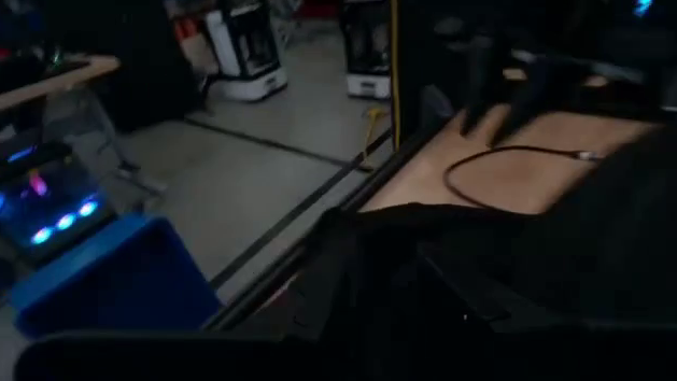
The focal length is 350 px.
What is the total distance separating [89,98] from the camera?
216.7 cm

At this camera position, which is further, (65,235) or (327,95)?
(327,95)

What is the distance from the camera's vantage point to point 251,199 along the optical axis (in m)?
2.134

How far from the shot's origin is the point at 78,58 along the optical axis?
2.044 meters

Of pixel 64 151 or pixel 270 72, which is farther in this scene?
pixel 270 72

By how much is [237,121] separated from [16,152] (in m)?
1.551

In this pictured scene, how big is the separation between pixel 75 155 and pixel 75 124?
1.224 ft

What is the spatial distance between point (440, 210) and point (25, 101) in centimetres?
221.6

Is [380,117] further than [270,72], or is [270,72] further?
[270,72]

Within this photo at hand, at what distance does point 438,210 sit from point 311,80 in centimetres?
357.1

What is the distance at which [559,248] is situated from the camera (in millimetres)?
284

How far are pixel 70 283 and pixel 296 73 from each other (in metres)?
3.367

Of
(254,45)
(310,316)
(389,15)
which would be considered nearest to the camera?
(310,316)

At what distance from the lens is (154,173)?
2564 mm

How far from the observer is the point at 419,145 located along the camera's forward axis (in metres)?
0.558

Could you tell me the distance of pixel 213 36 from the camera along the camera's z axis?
10.646ft

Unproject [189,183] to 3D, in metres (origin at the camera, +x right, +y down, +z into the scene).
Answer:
(-1.015, -0.048, 2.383)

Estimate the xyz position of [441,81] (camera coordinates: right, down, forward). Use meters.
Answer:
(0.445, -0.471, 1.496)

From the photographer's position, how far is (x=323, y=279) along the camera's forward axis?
0.248 ft

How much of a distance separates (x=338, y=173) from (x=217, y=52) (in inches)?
79.79

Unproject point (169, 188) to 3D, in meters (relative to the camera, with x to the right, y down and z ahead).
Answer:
(-1.142, -0.011, 2.354)

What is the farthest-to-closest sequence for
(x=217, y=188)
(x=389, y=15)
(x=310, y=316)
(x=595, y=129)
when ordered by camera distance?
1. (x=217, y=188)
2. (x=389, y=15)
3. (x=595, y=129)
4. (x=310, y=316)

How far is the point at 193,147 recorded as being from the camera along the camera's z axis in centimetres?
281.4
